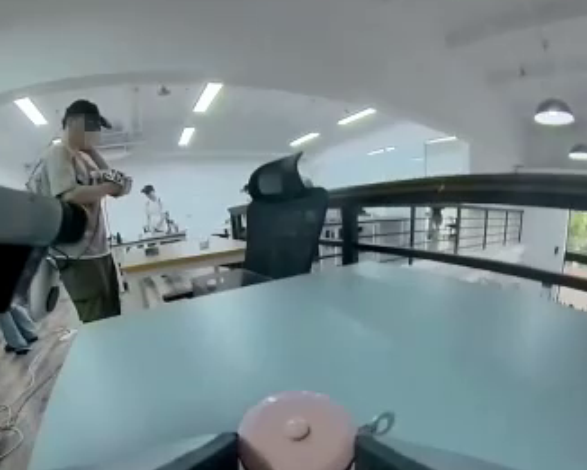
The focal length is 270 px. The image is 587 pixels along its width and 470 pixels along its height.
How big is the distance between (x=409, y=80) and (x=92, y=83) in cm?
336.4

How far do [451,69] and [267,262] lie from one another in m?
4.295

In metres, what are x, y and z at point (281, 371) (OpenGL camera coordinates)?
(-0.015, -0.159, -0.288)

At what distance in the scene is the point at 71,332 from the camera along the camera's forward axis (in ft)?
7.256

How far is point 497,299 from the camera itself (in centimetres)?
45.4

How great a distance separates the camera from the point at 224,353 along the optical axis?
0.335 metres

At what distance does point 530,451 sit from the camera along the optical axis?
12.7cm

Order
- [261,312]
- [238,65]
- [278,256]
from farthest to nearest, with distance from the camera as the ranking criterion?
[238,65] > [278,256] > [261,312]

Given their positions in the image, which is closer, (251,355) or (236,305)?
(251,355)

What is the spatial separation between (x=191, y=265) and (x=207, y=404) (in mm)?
1216

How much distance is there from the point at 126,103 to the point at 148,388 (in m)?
5.633

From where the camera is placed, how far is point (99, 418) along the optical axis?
20.3 cm

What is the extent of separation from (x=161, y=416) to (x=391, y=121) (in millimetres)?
5945

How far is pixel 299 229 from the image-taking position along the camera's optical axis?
0.999 meters

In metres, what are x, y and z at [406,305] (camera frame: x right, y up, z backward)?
(0.210, -0.125, -0.465)

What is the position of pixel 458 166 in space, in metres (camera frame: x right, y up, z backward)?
(2.925, 1.339, -4.496)

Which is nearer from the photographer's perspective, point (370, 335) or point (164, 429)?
point (164, 429)

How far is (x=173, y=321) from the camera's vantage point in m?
0.455

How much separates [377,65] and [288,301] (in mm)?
3341

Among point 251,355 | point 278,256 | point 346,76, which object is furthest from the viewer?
point 346,76

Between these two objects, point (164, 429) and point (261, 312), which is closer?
point (164, 429)

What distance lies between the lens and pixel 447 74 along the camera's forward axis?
350.3 cm

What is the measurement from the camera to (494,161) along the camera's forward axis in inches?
181.45
